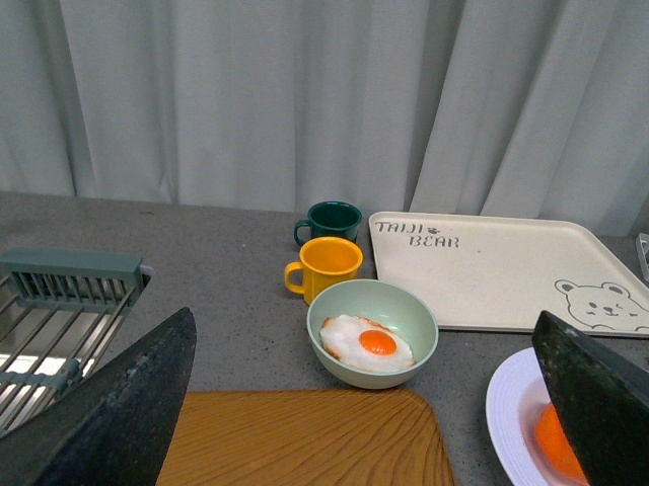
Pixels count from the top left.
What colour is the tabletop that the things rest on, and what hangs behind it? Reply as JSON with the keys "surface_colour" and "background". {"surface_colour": "dark gray", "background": "light gray curtain"}
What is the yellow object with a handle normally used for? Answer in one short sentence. It is normally used for holding a drink.
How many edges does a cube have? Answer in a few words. Twelve edges
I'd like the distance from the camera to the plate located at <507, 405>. Around 37.1cm.
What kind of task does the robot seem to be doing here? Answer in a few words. Moving toy food and dishes around
